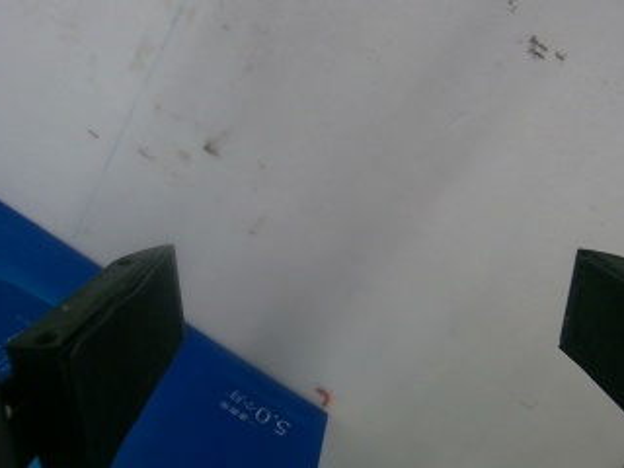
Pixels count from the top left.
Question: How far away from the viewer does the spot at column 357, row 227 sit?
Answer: 19.5 cm

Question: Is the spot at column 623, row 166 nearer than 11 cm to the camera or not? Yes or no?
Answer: no

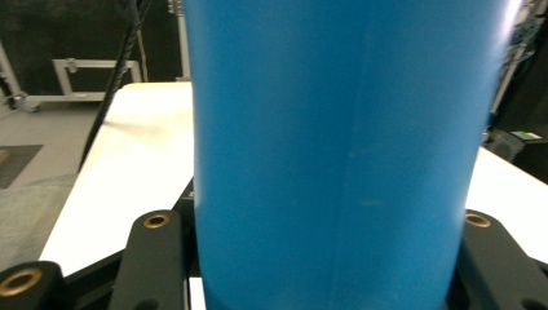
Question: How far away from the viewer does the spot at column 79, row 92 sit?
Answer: 159.9 cm

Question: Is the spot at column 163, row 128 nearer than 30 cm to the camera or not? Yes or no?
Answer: no

